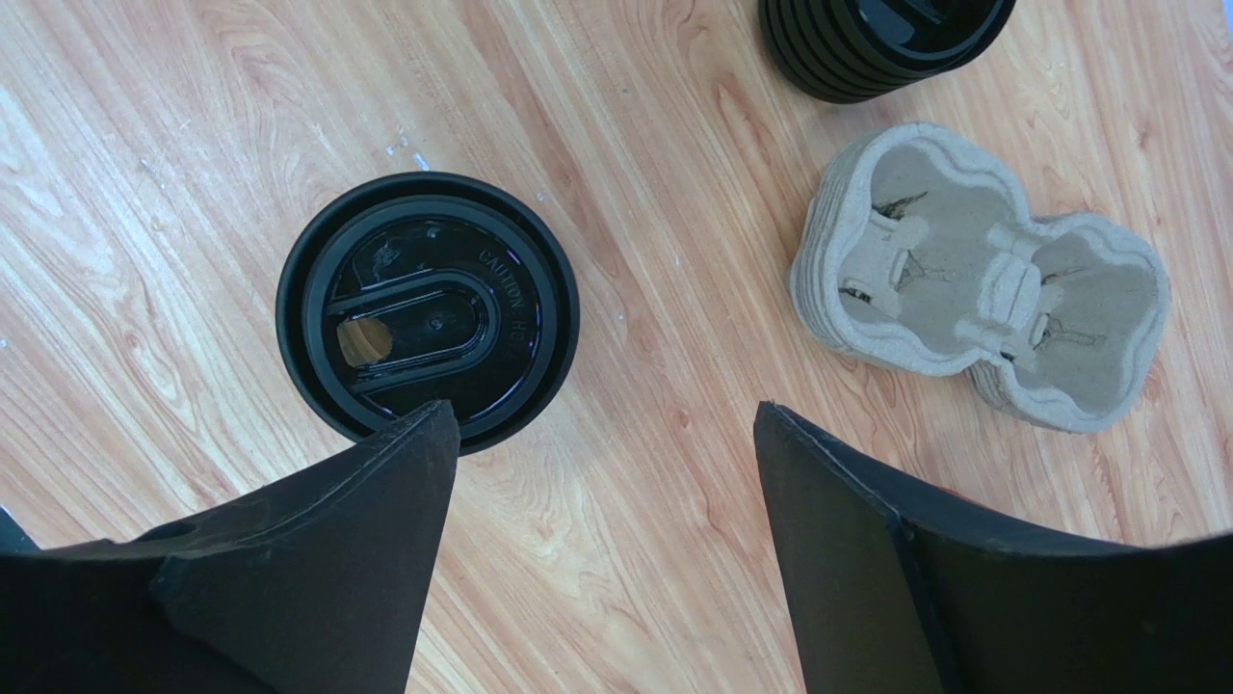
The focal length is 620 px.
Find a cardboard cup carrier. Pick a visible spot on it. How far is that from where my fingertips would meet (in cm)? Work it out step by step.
Where the fingertips would meet: at (606, 416), depth ≈ 14.9 cm
Cardboard cup carrier: at (985, 275), depth ≈ 29.2 cm
Ahead = object depth − fingertip depth = 29.2 − 14.9 = 14.3 cm
Right of the fingertips ≈ 17.9 cm
Down from the fingertips ≈ -5.0 cm
Total distance = √(ahead² + right² + down²) = √(14.3² + 17.9² + (-5.0)²) = 23.4 cm
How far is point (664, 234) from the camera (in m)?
0.308
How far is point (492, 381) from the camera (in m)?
0.185
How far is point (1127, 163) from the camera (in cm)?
39.0
